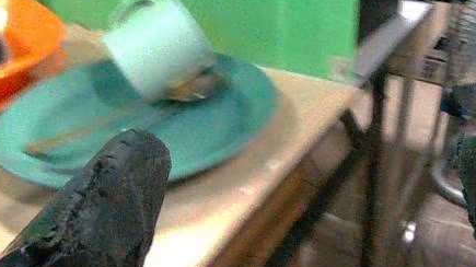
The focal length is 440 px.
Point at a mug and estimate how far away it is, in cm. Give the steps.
Position in the image: (155, 42)
Edge pixels: (118, 68), (193, 18)
Size in pixels = sqrt((193 - 118)^2 + (68 - 18)^2) = 90 px
Physical size ≈ 7.5 cm
Depth = focal length * physical size / size in pixels = 440 * 7.5 / 90 = 36.7 cm
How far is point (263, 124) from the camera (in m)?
0.336
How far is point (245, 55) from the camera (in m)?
0.501
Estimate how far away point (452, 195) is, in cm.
65.4
